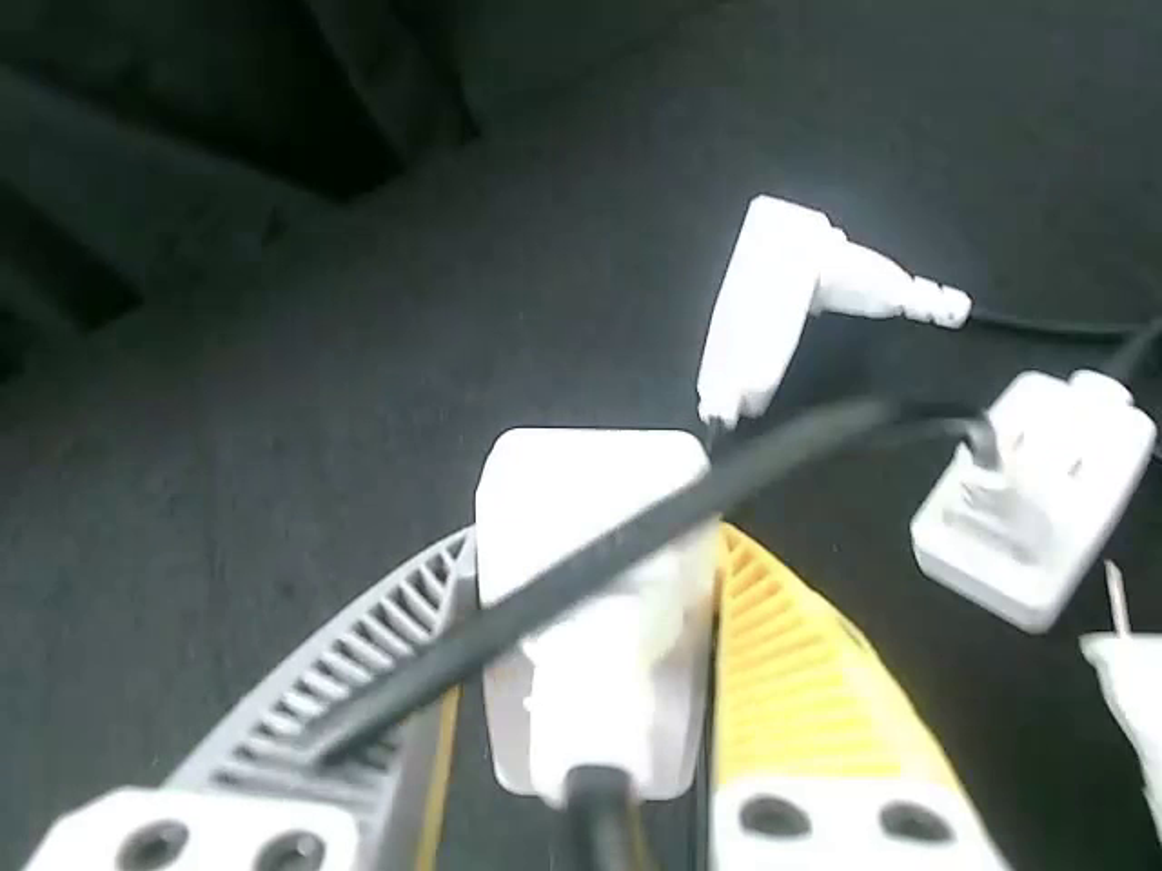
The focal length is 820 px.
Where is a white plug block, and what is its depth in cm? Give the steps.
Location: (1010, 536)
Endpoints: (967, 595), (1108, 377)
Apparent size = √((1108 − 967)² + (595 − 377)²) = 260 px
Physical size ≈ 5.9 cm
Depth = focal length × physical size ÷ apparent size = 820 × 5.9 ÷ 260 = 18.6 cm
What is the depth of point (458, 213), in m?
0.279
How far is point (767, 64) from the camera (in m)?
0.267
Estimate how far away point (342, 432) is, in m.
0.255
